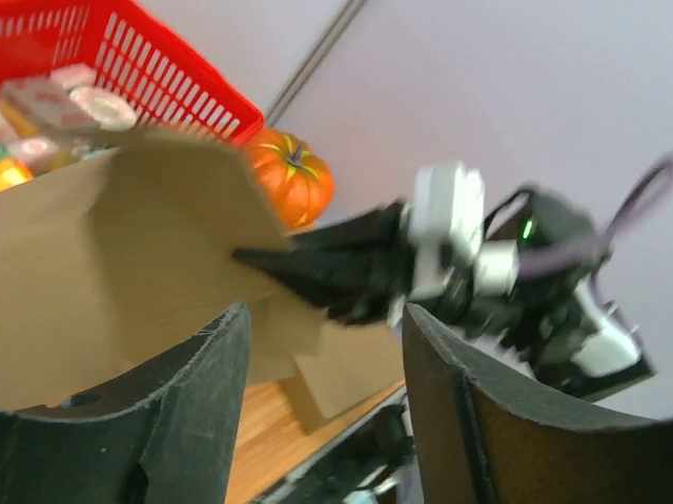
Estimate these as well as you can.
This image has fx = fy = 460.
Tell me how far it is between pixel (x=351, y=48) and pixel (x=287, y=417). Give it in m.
0.783 meters or so.

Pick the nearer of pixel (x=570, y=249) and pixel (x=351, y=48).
Pixel (x=570, y=249) is closer to the camera.

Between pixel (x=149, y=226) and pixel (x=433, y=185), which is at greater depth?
pixel (x=149, y=226)

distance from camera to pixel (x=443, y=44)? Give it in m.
0.892 meters from the camera.

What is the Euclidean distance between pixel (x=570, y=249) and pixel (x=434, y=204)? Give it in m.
It's about 0.100 meters.

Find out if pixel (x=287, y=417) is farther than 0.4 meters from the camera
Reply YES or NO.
YES

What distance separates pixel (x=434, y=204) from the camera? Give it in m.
I'd say 0.232 meters.

